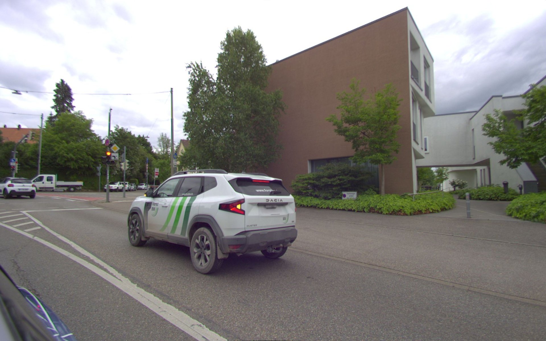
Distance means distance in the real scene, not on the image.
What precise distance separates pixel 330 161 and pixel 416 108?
5.80 meters

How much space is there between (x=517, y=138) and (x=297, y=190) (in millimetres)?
13488

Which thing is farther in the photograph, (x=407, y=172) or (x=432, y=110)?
(x=432, y=110)

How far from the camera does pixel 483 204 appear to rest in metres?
13.7

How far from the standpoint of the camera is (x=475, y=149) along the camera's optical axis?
25.2 meters

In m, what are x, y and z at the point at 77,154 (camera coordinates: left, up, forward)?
(26.50, 2.09, 39.34)

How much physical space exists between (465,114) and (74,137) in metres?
48.3

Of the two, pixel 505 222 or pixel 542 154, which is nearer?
pixel 505 222

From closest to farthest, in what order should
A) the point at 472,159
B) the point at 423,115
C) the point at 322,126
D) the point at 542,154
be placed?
the point at 542,154 < the point at 322,126 < the point at 423,115 < the point at 472,159

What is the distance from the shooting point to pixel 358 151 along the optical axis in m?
13.4

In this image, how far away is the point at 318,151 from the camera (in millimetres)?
18011

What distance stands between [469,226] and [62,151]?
147 feet

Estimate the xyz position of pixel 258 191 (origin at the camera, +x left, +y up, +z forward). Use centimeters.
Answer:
(15, -30, 393)

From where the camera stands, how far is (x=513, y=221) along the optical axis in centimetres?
917

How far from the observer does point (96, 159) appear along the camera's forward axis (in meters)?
42.6

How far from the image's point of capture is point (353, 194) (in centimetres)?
1374

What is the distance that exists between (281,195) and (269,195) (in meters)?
0.17

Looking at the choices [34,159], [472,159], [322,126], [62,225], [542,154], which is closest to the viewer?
[62,225]

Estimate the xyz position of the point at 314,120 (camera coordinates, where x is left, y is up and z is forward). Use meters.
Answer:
(-2.95, 3.10, 18.35)

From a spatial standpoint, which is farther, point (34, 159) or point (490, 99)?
point (34, 159)

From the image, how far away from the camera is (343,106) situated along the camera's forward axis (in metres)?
13.8

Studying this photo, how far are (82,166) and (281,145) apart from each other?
34773 mm

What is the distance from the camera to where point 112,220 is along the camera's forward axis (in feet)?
33.8
